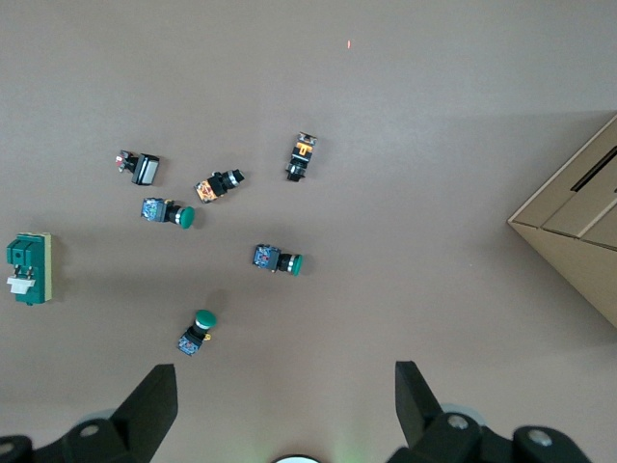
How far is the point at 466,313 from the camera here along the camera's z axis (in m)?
0.647

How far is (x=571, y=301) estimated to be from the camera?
0.637 m

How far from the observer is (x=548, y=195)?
0.574 m

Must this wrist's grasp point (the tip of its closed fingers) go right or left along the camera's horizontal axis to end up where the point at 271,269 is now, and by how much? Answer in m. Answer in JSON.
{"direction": "left", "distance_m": 0.054}

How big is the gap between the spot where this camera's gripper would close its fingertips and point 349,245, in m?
0.478

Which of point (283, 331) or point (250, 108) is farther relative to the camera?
point (283, 331)

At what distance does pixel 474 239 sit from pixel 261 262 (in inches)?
14.11

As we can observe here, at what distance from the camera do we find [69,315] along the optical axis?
26.47 inches

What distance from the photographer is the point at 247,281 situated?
650mm

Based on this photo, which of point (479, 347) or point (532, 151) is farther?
point (479, 347)

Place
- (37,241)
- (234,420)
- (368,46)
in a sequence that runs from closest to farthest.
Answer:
(368,46)
(37,241)
(234,420)

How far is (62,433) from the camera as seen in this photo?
28.08 inches

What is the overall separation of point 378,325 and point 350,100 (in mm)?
383

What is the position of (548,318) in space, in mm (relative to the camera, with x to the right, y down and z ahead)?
(413, 149, 644)

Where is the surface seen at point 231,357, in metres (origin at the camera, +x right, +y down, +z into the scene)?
(-0.143, 0.225, 0.675)

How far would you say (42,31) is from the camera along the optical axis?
1.942 ft

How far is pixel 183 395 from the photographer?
69.1 cm

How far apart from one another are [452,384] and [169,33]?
0.766 m

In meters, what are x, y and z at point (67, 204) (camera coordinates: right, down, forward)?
(-0.420, -0.050, 0.637)

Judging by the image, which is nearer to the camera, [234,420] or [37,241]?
[37,241]

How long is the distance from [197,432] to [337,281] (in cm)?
40.0

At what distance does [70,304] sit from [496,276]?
75.3cm

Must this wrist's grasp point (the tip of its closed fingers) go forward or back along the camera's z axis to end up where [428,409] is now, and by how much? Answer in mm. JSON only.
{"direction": "back", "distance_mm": 49}

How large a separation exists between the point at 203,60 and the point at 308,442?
698mm

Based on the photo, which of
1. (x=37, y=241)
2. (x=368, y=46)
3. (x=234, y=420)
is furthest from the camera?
(x=234, y=420)

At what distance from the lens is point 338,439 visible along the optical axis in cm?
69.5

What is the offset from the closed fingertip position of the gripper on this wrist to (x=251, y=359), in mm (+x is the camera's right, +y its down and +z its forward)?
(-97, 169, 510)
